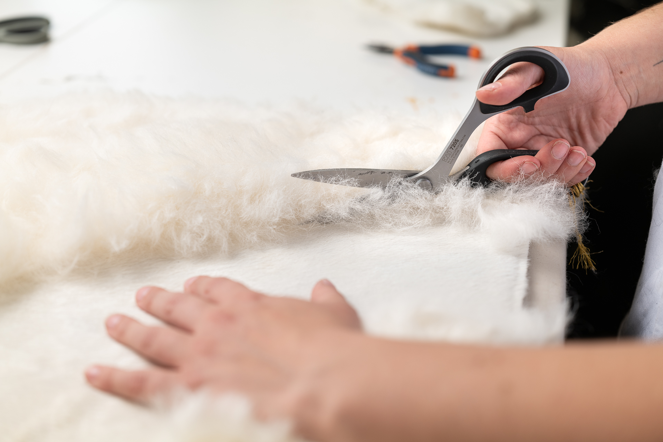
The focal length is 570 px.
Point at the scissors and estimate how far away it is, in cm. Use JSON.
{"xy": [464, 133], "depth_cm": 36.7}
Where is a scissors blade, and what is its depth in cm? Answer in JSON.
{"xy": [355, 176], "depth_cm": 36.0}
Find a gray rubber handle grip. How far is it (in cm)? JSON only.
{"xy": [534, 93], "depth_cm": 37.4}
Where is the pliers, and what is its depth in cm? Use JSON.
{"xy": [424, 51], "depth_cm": 63.0}
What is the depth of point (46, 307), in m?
0.297
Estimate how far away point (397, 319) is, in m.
0.272
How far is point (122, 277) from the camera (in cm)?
31.6
